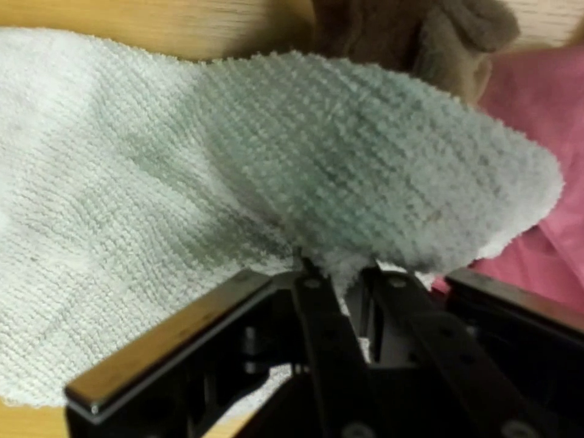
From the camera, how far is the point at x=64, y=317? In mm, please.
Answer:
201
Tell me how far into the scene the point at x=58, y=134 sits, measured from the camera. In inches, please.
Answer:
7.9
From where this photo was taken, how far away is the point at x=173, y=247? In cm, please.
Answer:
18.7
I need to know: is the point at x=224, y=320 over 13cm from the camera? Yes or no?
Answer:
no
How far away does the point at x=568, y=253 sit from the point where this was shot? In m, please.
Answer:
0.180
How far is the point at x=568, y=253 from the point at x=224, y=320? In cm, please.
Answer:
14.2
